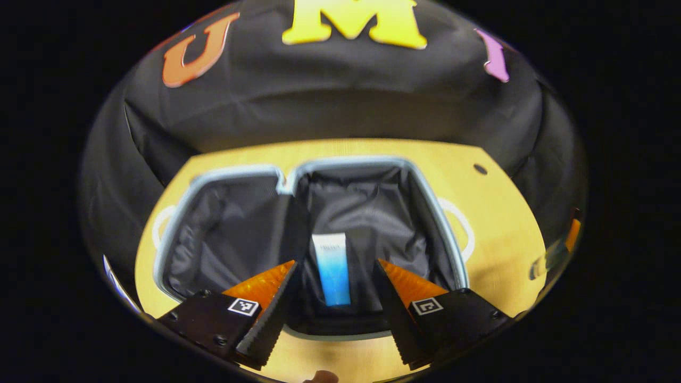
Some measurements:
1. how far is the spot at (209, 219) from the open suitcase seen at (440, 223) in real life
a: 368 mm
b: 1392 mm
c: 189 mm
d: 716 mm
a
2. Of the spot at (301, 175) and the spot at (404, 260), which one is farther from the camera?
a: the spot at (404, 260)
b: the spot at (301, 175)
b
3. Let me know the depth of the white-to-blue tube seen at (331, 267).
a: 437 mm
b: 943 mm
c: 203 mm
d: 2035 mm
c
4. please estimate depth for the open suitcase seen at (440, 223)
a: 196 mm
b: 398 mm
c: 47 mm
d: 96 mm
a
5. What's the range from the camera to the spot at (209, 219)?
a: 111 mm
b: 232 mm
b
